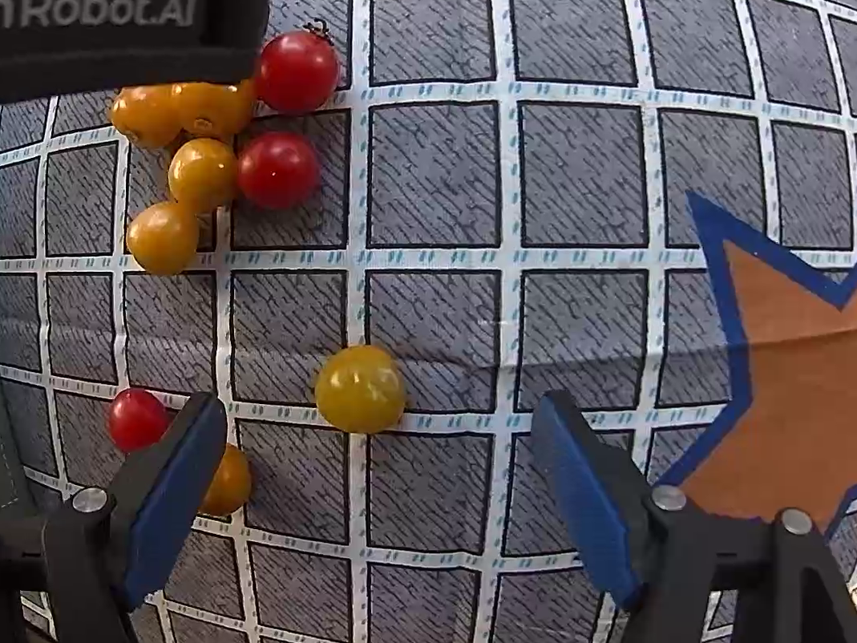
- A tool is carried from the small red tomato at [135, 418] straight over to the lone yellow tomato at [361, 387]. Does it head right or left in the picture?
(A) right
(B) left
- A
- Would the right arm have the shorter reach to the small red tomato at [135, 418], if arms stood at the photo's left and right edges?
(A) no
(B) yes
- A
